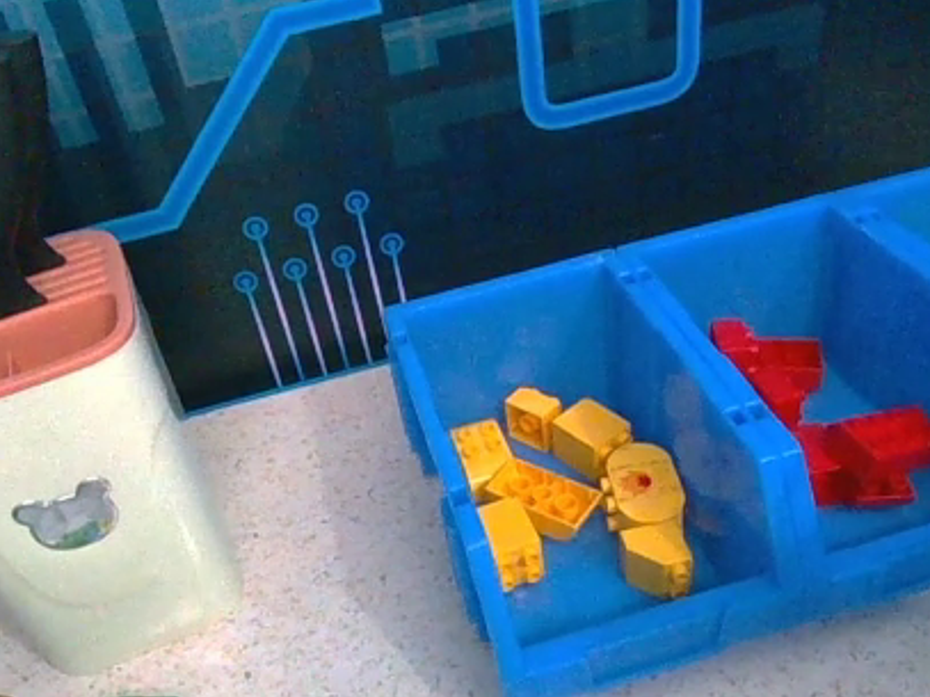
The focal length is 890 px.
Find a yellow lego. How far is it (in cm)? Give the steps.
Position in the image: (517, 549)
Edge pixels: (500, 499), (528, 581)
Apparent span = sqrt((528 - 500)**2 + (581 - 499)**2) = 87 px
Real span ~ 4.9 cm
Depth = focal length * real span / apparent span = 890 * 4.9 / 87 = 50.1 cm
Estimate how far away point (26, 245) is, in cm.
43.7
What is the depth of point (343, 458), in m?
0.621
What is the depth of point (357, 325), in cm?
69.5
